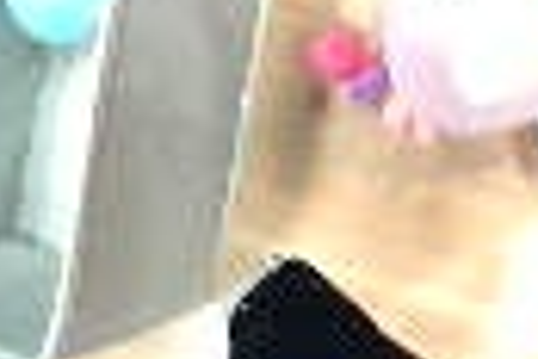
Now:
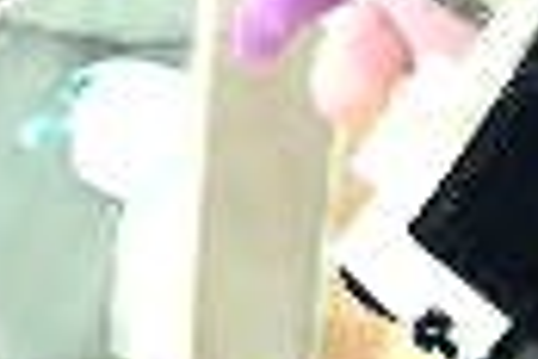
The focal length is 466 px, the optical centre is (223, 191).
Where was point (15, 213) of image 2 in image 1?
out of view
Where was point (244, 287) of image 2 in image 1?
[161, 70]
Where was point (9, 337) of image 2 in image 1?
out of view
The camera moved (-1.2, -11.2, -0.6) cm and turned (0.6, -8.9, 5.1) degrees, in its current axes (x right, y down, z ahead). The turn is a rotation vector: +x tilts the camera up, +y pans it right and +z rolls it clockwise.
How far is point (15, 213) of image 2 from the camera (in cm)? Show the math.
In image 1: out of view, so can't triangulate
Depth by eye ≈ 37.1 cm
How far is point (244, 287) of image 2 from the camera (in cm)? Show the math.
In image 1: (161, 70)
Lens distortion: small
Without the rotation = (161, 70) rotated by (-0.6, 8.9, -5.1) degrees = (224, 79)
Disparity in y = 79 - 287 = -208 px
Pixels from centre = 79 - 191 = -112 px
Depth = (focal length * move down - pixels from centre * move ahead) / disparity = (466 * (-11.2) - (-112) * (-0.6)) / (-208) = (-5219.2 - 67.2) / (-208) = -5286.4 / (-208) = 25.4 cm
